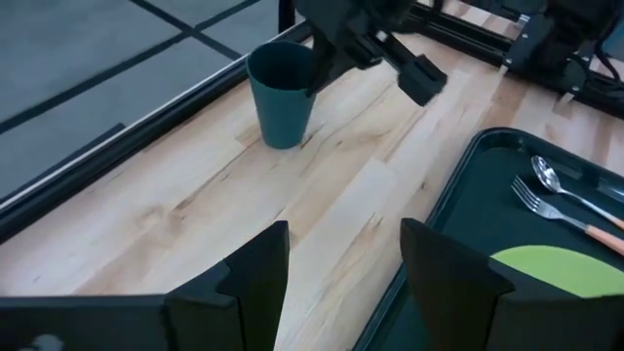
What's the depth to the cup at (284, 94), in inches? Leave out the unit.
12.6
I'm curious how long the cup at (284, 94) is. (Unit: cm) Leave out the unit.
12.4
